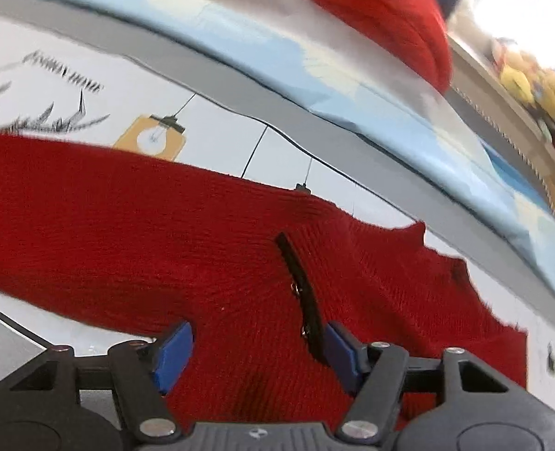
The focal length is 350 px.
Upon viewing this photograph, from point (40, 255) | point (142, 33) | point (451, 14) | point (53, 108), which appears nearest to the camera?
point (40, 255)

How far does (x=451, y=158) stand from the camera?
2.009 ft

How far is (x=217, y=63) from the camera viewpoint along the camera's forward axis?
46.1cm

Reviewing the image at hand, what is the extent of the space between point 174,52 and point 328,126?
251 millimetres

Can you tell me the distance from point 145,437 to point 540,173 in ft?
5.307

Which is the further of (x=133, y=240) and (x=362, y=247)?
(x=362, y=247)

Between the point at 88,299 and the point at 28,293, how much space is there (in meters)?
0.048

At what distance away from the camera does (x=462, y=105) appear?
0.982 m

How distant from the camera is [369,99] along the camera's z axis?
1.914 feet

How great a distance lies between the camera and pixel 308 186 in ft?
1.336

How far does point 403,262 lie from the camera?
0.389 meters

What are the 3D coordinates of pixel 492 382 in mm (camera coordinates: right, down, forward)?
(58, 41, 72)

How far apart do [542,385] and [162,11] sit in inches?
36.38

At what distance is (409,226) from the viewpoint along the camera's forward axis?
0.409m

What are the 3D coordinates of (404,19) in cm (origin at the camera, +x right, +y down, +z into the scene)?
(23.1, -37.2, 51.1)

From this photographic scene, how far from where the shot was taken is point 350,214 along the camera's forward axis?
41.6cm

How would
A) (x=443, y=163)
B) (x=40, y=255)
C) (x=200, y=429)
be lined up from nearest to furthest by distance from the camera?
(x=200, y=429) → (x=40, y=255) → (x=443, y=163)

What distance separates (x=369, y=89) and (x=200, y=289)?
0.518 metres

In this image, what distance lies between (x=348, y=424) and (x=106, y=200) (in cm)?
26.4

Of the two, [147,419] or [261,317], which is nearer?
[147,419]

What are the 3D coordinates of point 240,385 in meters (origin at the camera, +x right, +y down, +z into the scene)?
(-0.027, 0.117, 0.234)

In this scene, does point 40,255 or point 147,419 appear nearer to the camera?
point 147,419

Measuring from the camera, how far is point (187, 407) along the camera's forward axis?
210 mm
